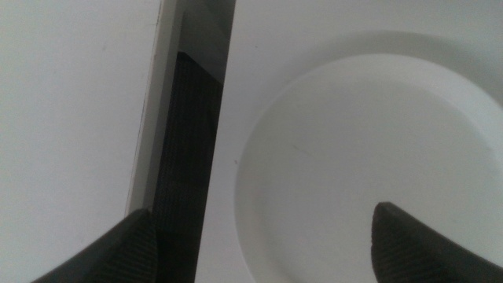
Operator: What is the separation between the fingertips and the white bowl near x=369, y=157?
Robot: 15 centimetres
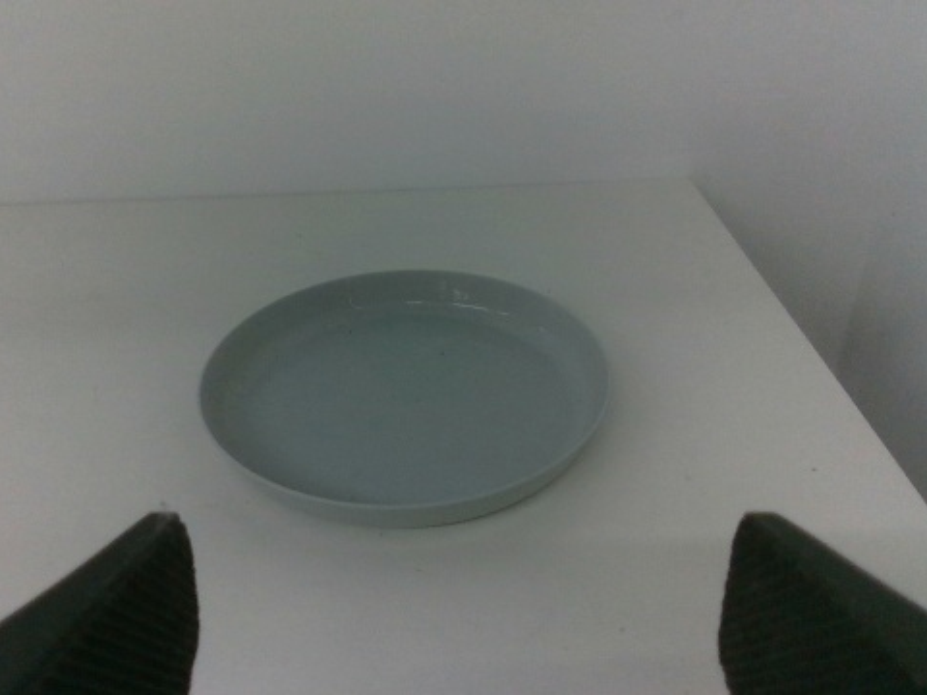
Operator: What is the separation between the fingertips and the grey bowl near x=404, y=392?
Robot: 29 centimetres
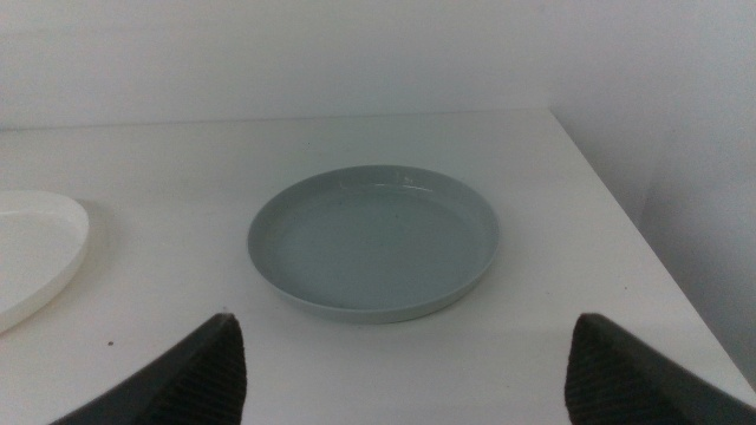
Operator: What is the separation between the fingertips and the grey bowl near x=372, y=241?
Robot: 29 centimetres
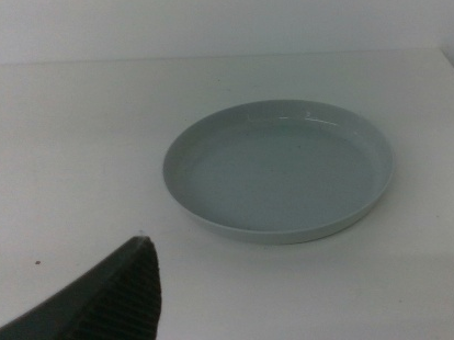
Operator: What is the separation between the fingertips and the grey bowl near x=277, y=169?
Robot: 29 centimetres
